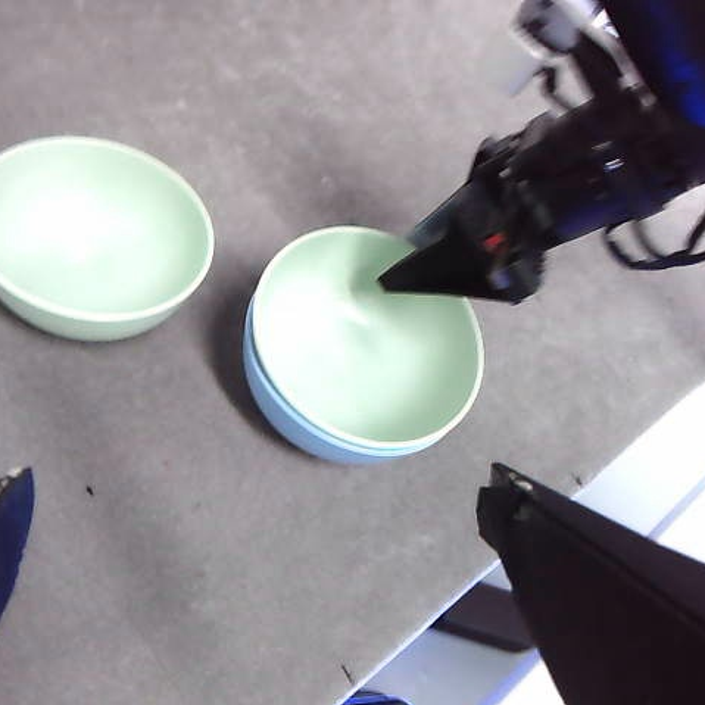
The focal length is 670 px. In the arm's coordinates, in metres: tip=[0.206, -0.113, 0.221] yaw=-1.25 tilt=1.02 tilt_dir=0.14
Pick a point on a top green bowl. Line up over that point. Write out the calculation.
Top green bowl: at (378, 367)
Going straight down, the gripper lands at: (126, 693)
Error right in the picture ≈ 0.138 m
Error up in the picture ≈ 0.190 m
Picture right, in the arm's axes = (cos(yaw), sin(yaw)) = (cos(-1.25), sin(-1.25)) = (0.315, -0.949)
Picture up, in the arm's axes = (-sin(yaw), cos(yaw)) = (0.949, 0.315)
Move = error right × picture right + error up × picture up = 0.138 × (0.315, -0.949) + 0.190 × (0.949, 0.315) = (0.224, -0.071) m
Target = tip + move = (0.206, -0.113) + (0.224, -0.071) = (0.430, -0.184) m
Length of the move = √(0.224² + (-0.071)²) = 0.235 m
Lined up to begin with (within 0.02 m)? 0.235 ≥ 0.02, so no
